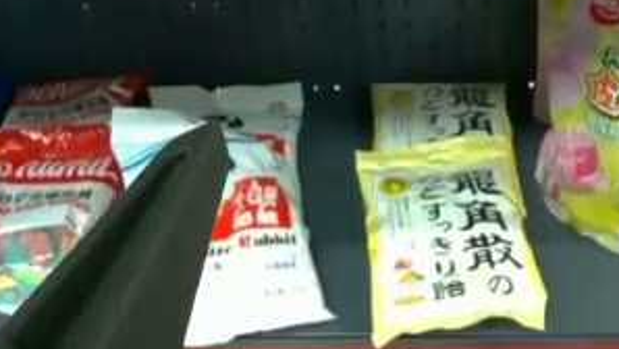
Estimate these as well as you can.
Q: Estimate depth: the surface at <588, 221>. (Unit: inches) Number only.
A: 20
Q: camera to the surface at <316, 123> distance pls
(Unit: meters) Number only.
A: 0.65
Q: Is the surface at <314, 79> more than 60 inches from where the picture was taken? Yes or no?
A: No
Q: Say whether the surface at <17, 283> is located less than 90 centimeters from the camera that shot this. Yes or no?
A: Yes
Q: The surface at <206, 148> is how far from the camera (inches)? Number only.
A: 5
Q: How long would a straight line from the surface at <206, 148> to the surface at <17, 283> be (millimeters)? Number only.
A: 464
